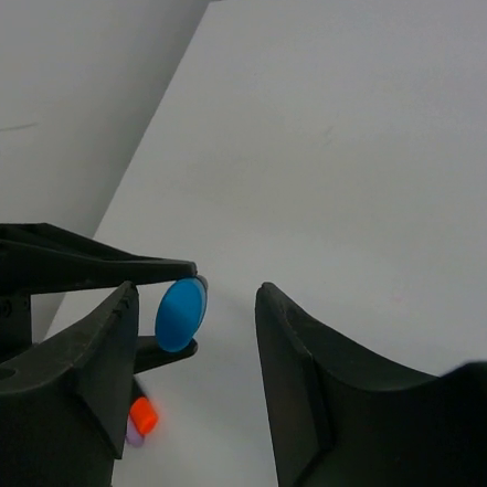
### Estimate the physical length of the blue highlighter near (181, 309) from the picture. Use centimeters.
2.8 centimeters

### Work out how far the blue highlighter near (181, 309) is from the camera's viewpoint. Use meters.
0.153 meters

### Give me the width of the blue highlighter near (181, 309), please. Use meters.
0.016 meters

